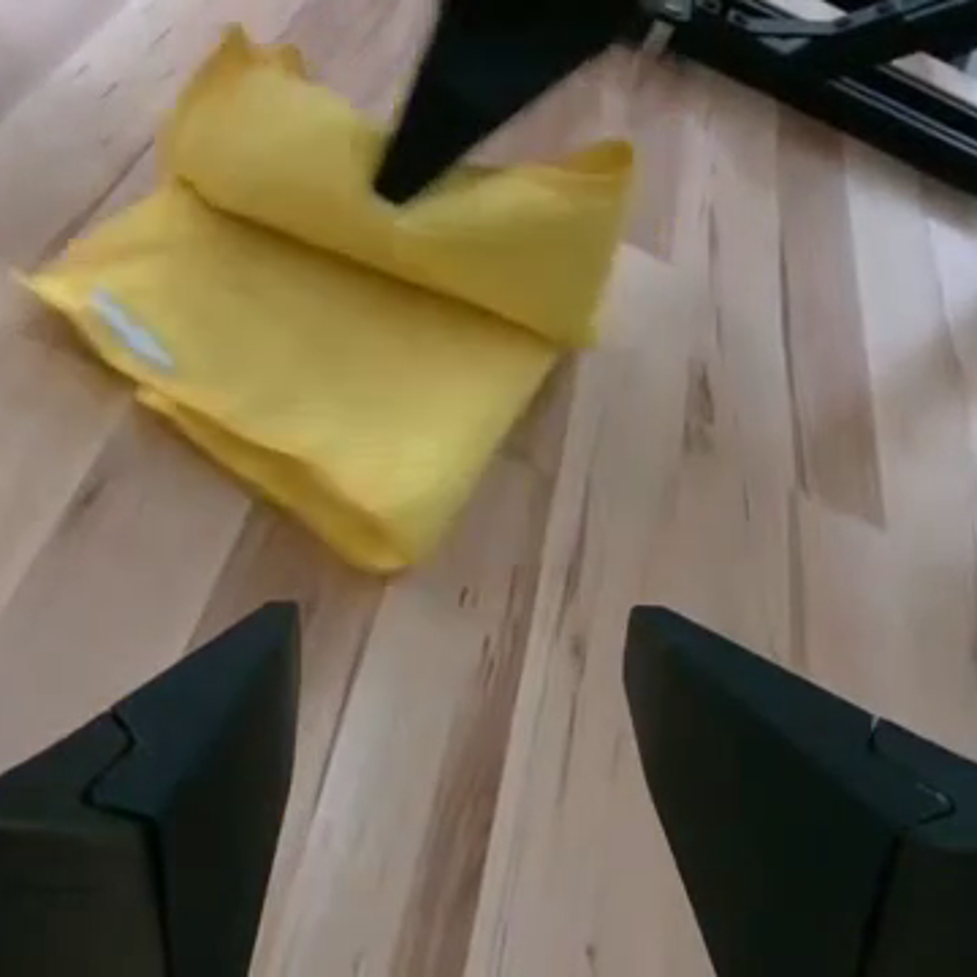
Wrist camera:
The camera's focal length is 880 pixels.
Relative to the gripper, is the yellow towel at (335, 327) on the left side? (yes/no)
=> yes
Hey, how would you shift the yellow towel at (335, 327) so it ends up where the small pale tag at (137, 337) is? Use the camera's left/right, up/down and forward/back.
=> left 58 millimeters, then down 8 millimeters, then back 27 millimeters
